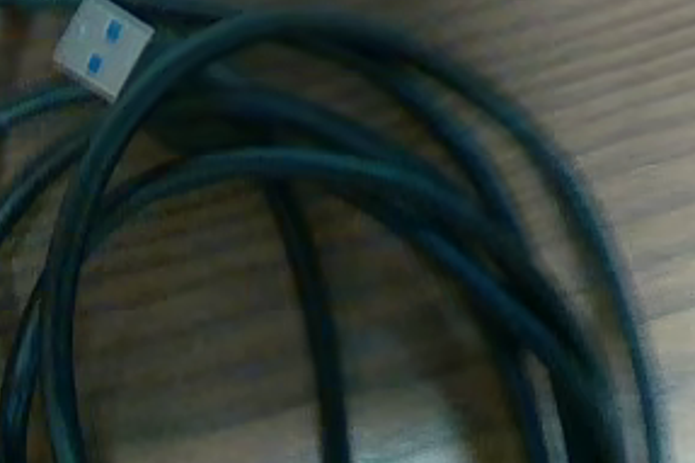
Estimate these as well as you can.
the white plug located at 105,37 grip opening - 1.2 centimeters.
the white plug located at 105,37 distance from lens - 12.4 centimeters.
